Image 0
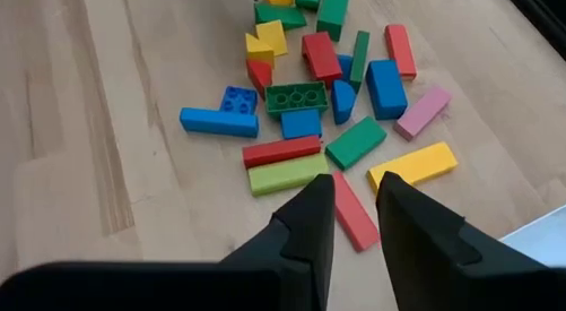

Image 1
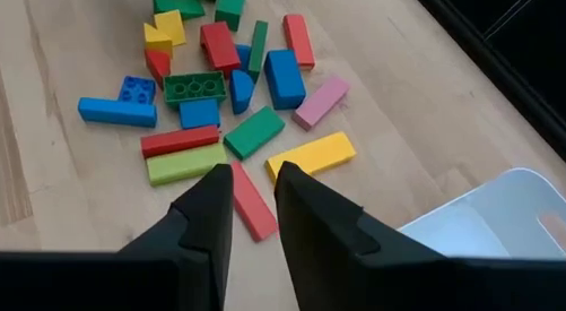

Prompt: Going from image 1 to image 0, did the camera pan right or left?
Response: left

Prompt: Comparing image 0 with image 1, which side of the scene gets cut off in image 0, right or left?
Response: right

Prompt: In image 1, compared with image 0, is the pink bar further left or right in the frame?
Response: left

